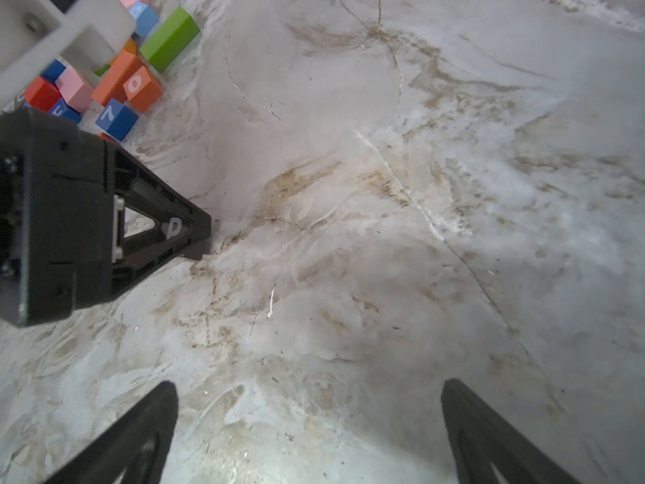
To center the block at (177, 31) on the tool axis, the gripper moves 13.3 cm to the left and 14.1 cm up.
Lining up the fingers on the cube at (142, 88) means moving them 16.1 cm to the left and 9.4 cm up.
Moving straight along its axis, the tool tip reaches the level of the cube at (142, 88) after 22.6 cm.
